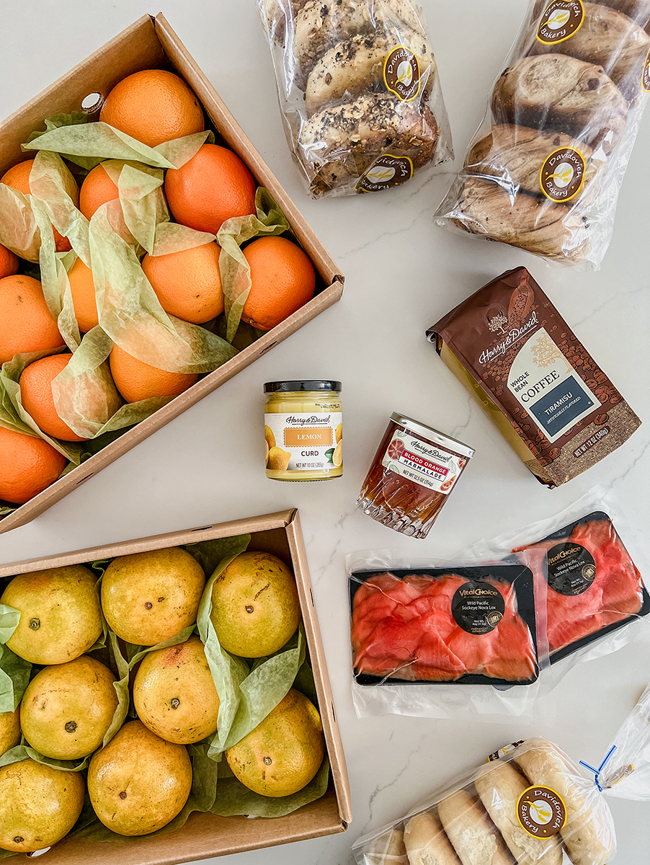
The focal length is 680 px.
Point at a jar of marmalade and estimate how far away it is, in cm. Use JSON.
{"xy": [412, 476], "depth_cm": 59.8}
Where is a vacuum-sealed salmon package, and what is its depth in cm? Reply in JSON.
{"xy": [443, 631], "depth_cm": 63.9}
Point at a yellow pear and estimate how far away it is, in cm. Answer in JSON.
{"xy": [177, 693], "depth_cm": 57.1}
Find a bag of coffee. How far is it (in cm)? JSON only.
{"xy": [534, 378], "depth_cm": 60.1}
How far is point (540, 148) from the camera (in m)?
0.548
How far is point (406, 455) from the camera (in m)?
0.596
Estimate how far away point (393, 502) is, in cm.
62.1
